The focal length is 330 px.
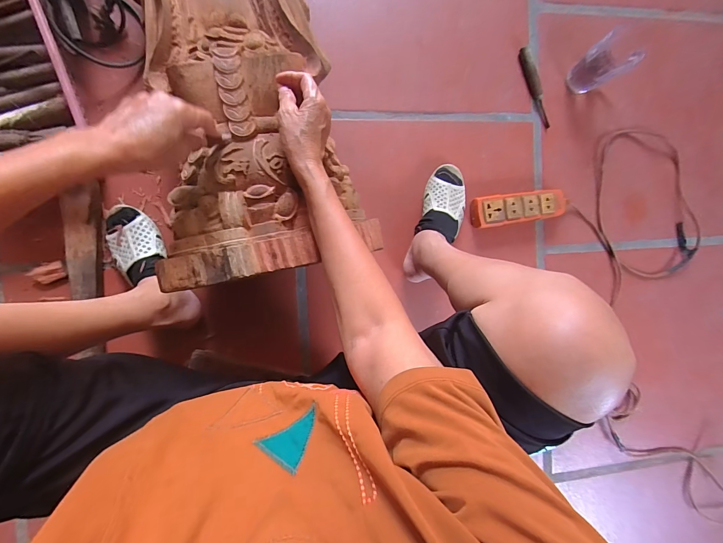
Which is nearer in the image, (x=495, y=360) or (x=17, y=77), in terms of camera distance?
(x=495, y=360)

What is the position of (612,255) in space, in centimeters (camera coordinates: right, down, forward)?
(55.3, -3.6, 73.1)

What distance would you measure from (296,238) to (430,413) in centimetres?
27.8

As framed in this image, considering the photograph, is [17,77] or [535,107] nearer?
[17,77]

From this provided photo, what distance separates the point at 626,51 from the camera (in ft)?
2.104

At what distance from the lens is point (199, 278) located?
0.420m

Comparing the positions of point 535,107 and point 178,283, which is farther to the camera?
point 535,107

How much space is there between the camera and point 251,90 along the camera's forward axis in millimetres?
442

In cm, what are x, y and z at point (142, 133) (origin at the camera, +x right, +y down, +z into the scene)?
(-20.8, -13.1, 31.5)

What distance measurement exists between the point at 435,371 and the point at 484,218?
47.8 centimetres

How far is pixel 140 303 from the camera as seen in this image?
1.589 feet

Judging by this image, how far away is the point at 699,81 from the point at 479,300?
99.4 centimetres

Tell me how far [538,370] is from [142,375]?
0.426 m

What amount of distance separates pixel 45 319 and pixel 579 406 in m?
0.511

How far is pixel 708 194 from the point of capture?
0.784 m

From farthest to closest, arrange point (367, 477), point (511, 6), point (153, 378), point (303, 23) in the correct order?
1. point (511, 6)
2. point (303, 23)
3. point (153, 378)
4. point (367, 477)

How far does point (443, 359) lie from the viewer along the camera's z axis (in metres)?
0.300

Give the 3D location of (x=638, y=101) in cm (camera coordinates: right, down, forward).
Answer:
(66.9, -40.9, 80.1)

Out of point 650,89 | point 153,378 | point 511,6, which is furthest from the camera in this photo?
point 650,89

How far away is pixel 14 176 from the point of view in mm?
248

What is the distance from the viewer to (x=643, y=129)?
76.1 cm

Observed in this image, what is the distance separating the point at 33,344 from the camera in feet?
1.142

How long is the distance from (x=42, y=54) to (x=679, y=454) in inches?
59.09
